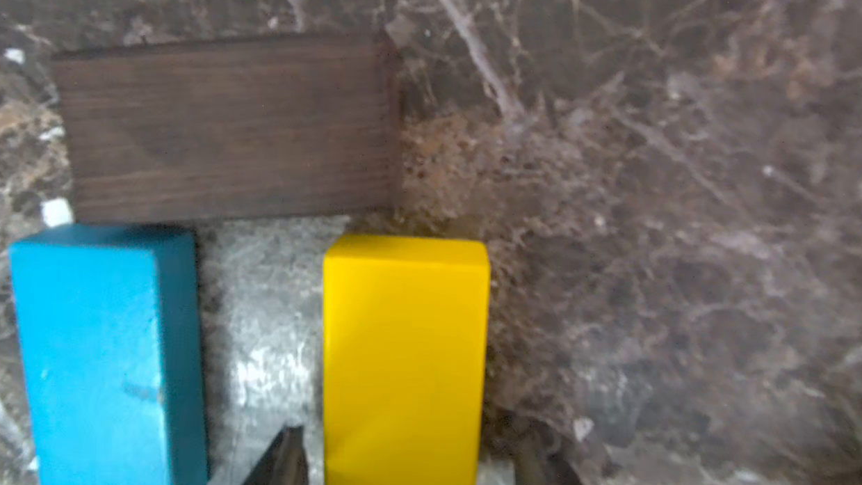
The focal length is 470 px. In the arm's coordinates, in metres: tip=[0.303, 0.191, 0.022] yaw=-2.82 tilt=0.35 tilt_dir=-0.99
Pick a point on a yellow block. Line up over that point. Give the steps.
Yellow block: at (407, 349)
Going straight down, the gripper lands at: (410, 456)
Error right in the picture ≈ 0.000 m
Error up in the picture ≈ 0.025 m
Picture right, in the arm's axes = (cos(yaw), sin(yaw)) = (cos(-2.82), sin(-2.82)) = (-0.949, -0.316)
Picture up, in the arm's axes = (-sin(yaw), cos(yaw)) = (0.316, -0.949)
Move = error right × picture right + error up × picture up = 0.000 × (-0.949, -0.316) + 0.025 × (0.316, -0.949) = (0.008, -0.024) m
Target = tip + move = (0.303, 0.191) + (0.008, -0.024) = (0.311, 0.167) m
Length of the move = √(0.008² + (-0.024)²) = 0.025 m
Lined up before moving (within 0.02 m)? 0.025 ≥ 0.02, so no
